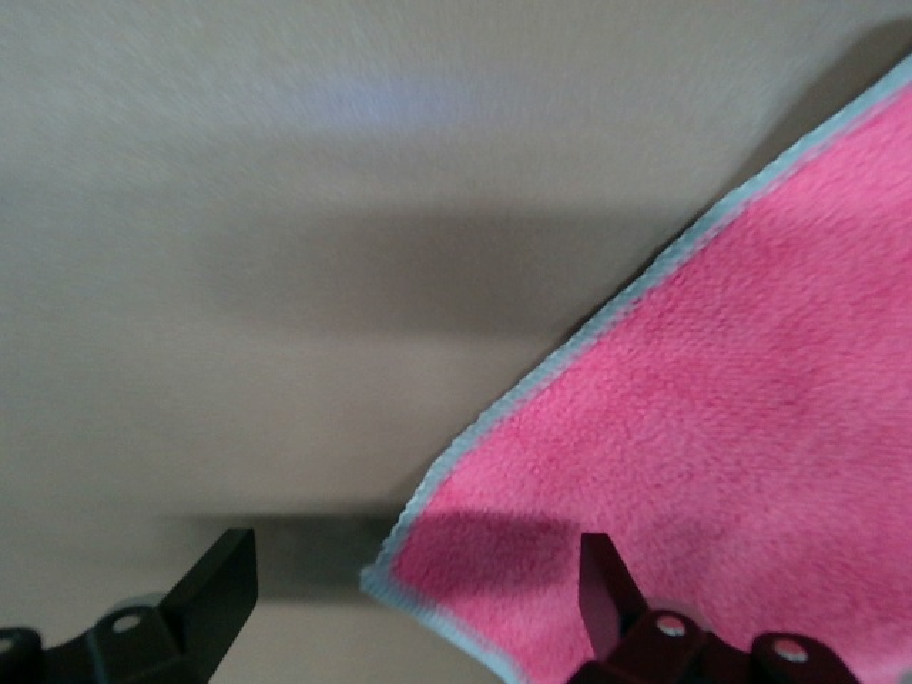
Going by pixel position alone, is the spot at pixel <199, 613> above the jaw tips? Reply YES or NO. NO
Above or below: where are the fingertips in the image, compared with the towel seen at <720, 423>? below
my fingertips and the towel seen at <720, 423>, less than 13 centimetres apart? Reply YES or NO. YES
